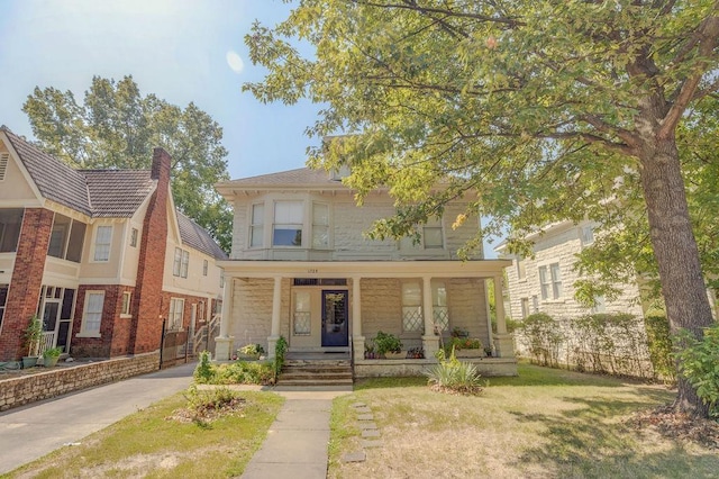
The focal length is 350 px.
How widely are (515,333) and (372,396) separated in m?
10.7

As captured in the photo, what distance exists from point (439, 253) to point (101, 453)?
37.0 ft

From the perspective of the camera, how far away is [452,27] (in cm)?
698

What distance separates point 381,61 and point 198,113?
3106 centimetres

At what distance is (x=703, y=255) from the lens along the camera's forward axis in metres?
8.05

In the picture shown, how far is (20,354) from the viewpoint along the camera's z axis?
1144cm

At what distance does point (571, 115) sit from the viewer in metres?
6.86

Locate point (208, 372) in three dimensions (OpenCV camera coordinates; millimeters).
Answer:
(-4422, 3896, 10148)

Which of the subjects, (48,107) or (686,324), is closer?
(686,324)

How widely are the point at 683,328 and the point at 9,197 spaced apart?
19.9 metres

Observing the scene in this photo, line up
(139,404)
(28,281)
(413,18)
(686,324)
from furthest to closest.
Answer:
(28,281), (139,404), (413,18), (686,324)

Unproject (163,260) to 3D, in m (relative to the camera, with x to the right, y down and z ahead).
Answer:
(-9.78, 1.04, 17.30)

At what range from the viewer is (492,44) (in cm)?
522

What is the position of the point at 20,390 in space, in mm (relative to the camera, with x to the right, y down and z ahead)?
(-8371, 3734, 8570)

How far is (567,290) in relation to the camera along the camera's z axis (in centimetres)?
1603

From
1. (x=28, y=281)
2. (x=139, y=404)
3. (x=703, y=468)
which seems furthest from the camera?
(x=28, y=281)

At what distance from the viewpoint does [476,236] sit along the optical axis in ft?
41.0

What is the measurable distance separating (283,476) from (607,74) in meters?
9.02

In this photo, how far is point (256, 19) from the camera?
287 inches

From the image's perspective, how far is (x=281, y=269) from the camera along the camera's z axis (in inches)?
470

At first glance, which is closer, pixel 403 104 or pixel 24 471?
pixel 24 471

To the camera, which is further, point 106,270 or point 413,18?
point 106,270

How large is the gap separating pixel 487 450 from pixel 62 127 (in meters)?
34.9
